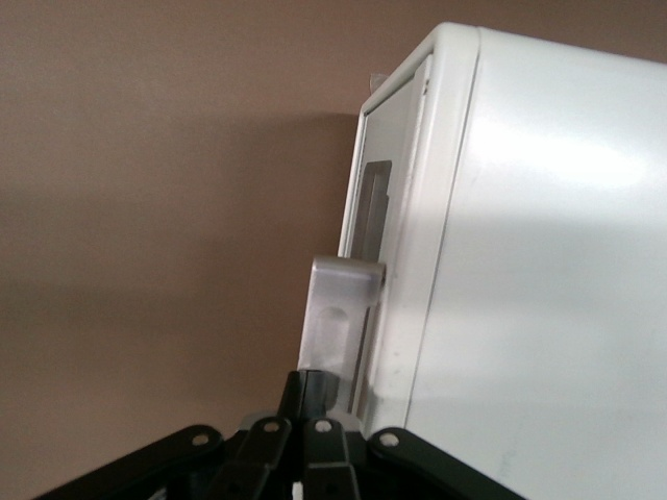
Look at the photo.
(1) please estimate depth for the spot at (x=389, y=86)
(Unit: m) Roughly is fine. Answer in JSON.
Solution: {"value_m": 0.20}
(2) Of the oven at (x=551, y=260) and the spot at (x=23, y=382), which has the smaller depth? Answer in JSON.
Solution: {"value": "oven at (x=551, y=260)"}
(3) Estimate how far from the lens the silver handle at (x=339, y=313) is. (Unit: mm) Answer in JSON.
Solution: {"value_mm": 150}
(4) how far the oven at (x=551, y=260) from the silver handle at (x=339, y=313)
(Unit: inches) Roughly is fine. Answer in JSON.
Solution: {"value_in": 3}
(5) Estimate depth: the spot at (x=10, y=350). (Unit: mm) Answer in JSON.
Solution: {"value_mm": 330}
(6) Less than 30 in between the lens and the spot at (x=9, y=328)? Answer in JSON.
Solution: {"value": true}
